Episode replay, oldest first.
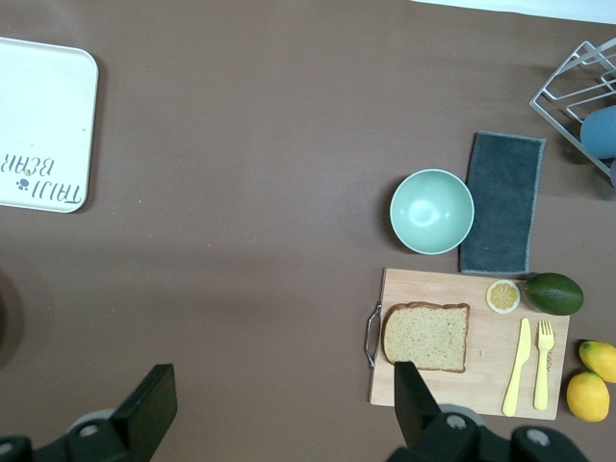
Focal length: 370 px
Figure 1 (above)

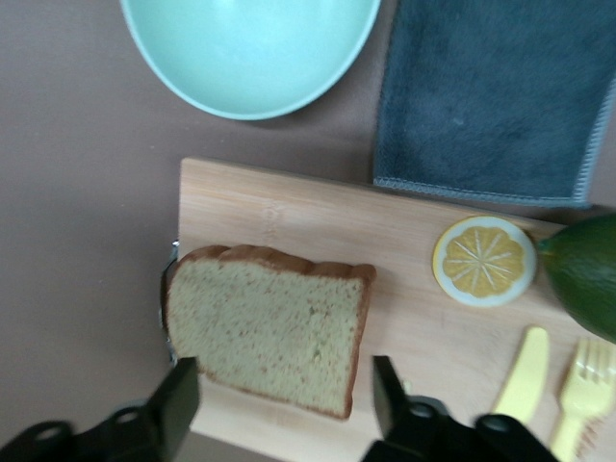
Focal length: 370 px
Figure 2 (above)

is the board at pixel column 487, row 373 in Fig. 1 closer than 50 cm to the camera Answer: No
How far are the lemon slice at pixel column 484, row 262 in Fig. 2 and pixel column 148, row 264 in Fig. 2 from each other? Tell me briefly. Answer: About 25 cm.
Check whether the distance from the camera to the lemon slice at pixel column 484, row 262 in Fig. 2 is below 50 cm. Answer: Yes
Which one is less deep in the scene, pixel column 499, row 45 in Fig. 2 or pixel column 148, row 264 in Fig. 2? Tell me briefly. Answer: Going with pixel column 499, row 45 in Fig. 2.
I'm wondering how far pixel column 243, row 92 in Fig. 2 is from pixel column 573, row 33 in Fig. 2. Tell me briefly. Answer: Roughly 18 cm.
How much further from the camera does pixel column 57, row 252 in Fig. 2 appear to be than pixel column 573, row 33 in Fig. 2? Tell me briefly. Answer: It's 12 cm deeper.
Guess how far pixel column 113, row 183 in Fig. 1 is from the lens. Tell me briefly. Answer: Around 62 cm.
